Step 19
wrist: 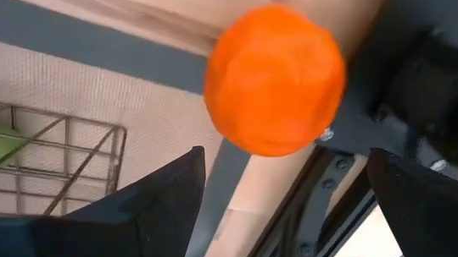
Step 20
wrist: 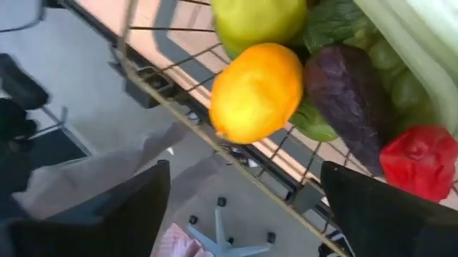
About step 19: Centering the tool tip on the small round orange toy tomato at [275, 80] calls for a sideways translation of 6 mm to the left.
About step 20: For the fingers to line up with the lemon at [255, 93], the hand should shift 6 mm to the right.
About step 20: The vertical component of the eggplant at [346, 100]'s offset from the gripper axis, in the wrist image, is 26 mm up.
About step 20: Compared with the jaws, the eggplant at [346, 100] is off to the right.
